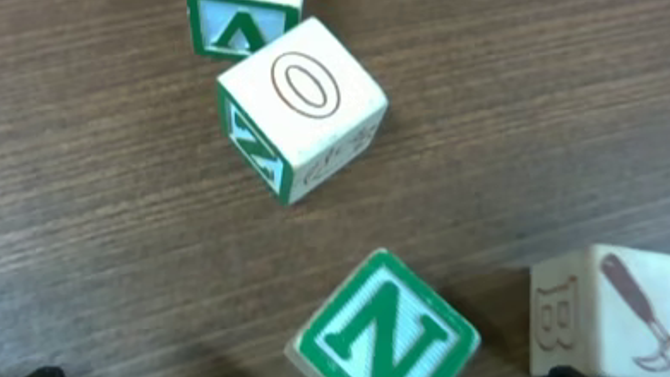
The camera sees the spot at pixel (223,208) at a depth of 15.2 centimeters.
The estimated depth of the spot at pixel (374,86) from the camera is 13.6 centimeters.
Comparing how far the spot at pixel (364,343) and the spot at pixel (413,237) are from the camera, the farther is the spot at pixel (413,237).
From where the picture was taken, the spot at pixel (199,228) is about 14.9 centimeters away.
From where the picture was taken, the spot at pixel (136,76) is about 16.2 centimeters away.
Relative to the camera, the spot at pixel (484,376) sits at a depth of 14.7 centimeters.
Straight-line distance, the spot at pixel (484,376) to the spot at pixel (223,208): 8.3 centimeters.
